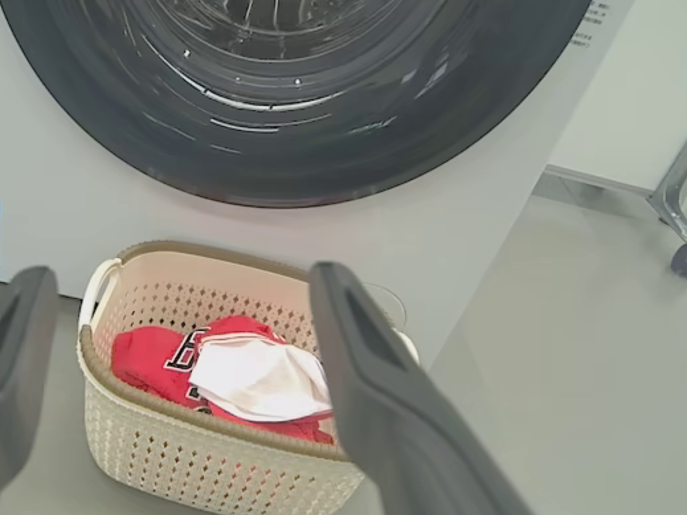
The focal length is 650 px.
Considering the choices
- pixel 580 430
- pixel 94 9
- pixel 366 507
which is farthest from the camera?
pixel 580 430

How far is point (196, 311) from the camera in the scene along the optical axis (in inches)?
25.91

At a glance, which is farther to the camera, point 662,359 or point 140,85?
point 662,359

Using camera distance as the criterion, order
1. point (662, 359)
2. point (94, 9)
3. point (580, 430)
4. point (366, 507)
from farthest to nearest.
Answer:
point (662, 359)
point (580, 430)
point (366, 507)
point (94, 9)

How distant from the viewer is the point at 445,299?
0.72 metres

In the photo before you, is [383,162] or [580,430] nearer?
[383,162]

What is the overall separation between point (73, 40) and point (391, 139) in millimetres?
276

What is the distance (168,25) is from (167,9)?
0.01 m

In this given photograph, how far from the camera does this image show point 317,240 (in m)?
0.65

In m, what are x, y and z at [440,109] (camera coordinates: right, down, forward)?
(0.075, -0.118, 0.544)

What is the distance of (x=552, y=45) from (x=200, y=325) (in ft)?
1.33

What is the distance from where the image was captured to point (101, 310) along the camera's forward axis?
0.54m

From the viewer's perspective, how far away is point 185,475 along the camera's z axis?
50.8 cm

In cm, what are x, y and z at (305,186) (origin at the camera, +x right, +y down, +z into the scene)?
(-3.2, -6.1, 56.8)

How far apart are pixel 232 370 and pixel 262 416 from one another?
0.04 m

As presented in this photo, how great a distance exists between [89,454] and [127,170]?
0.27 meters

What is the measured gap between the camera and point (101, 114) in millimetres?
522

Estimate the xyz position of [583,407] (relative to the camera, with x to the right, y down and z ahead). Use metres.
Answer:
(0.282, 0.181, 0.894)

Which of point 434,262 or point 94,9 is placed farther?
point 434,262

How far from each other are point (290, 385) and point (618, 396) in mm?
537

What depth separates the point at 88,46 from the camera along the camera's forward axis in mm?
500

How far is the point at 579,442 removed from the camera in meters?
0.83

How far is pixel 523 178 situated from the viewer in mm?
637
